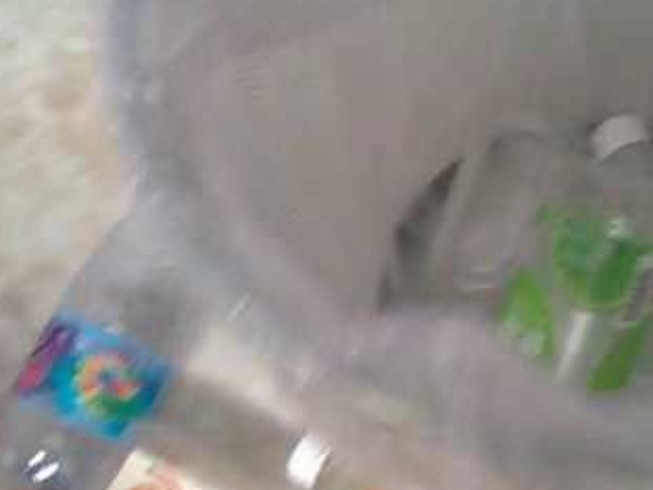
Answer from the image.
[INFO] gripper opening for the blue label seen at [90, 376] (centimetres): 7
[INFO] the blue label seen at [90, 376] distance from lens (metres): 0.42
